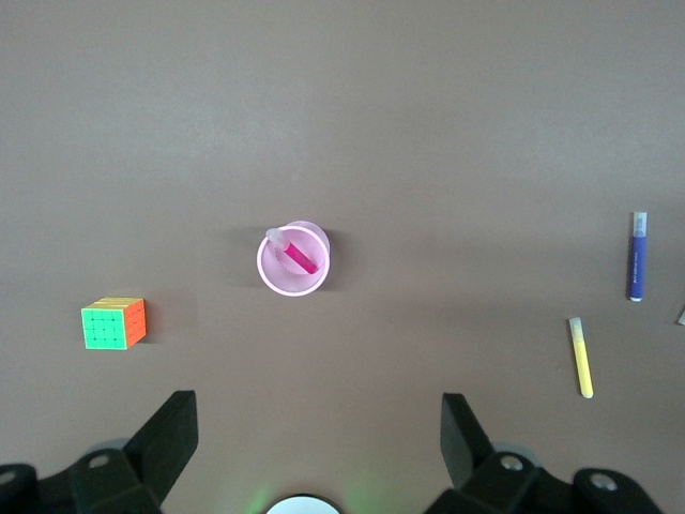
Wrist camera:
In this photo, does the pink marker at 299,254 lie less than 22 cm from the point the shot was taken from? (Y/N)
N.
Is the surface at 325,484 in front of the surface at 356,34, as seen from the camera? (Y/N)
N.
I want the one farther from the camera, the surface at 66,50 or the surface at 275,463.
surface at 275,463
